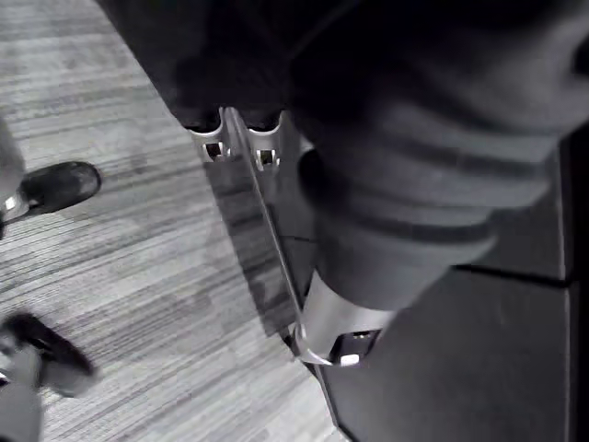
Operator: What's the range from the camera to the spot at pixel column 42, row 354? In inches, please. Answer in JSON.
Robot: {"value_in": 18.1}
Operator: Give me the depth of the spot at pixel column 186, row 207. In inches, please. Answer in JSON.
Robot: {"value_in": 22.7}
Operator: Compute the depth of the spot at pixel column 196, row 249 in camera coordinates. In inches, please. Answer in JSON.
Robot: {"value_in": 23.4}
